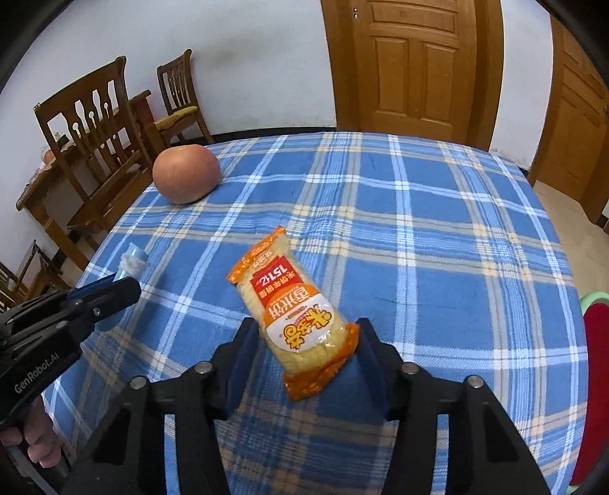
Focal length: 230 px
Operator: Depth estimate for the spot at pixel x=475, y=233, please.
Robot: 5.9 in.
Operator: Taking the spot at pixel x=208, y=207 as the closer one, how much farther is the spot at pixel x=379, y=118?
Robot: 43.0 in.
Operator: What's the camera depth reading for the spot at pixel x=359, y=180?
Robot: 8.1 in.
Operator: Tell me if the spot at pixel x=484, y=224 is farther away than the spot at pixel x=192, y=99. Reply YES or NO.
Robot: NO.
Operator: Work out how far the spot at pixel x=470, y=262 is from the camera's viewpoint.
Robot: 5.4 in.
